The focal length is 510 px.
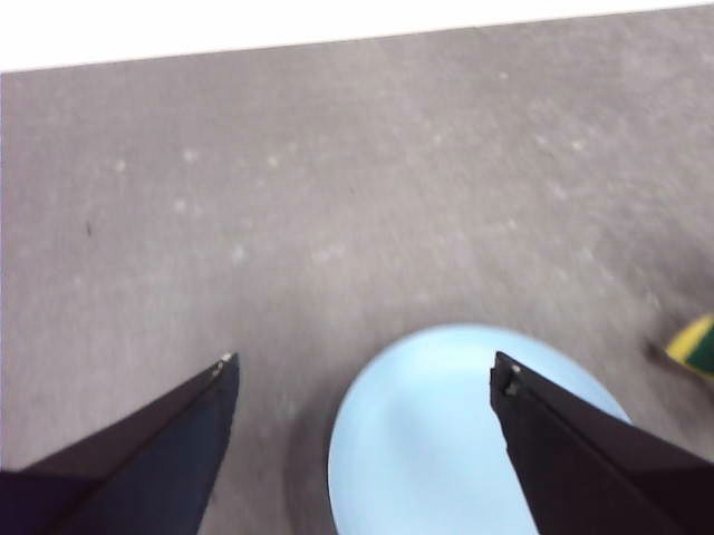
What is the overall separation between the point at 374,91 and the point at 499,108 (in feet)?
0.504

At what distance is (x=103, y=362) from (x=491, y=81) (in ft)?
1.811

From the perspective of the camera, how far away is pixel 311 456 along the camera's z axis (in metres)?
0.335

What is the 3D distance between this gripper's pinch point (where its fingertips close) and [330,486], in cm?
20.1

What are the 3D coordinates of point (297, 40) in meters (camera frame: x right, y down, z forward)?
(-0.091, -0.305, 0.679)

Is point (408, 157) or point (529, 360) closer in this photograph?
point (529, 360)

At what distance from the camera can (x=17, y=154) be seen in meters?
0.504

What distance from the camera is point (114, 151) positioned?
518mm

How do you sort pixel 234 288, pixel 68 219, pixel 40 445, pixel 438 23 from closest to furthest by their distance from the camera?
1. pixel 40 445
2. pixel 234 288
3. pixel 68 219
4. pixel 438 23

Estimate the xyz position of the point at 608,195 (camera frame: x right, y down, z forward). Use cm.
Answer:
(25.3, -7.6, 53.1)

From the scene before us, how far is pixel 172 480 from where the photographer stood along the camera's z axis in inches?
3.71

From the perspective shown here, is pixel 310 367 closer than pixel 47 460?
No

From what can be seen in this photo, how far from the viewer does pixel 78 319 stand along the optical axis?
38.9 centimetres

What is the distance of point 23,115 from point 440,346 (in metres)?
0.506

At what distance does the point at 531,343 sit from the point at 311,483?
0.604 ft

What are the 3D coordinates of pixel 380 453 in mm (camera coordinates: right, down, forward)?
(10, 122, 336)

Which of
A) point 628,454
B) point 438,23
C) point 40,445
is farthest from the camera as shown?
point 438,23

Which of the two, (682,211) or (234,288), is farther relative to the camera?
(682,211)

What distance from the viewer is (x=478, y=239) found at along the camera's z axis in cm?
47.7

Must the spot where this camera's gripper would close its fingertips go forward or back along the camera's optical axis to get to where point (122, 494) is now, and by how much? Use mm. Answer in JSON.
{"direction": "back", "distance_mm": 54}

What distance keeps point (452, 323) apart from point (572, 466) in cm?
32.2

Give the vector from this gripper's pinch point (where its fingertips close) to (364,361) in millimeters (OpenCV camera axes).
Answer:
(-1, 44, 251)

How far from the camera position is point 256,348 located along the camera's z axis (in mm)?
384

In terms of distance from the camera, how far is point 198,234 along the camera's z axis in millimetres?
455

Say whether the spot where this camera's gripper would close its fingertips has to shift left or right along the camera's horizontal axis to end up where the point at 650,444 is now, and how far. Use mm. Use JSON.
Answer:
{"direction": "right", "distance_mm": 48}

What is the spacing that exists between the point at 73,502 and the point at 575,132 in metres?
0.633

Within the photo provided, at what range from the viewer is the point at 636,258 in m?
0.476
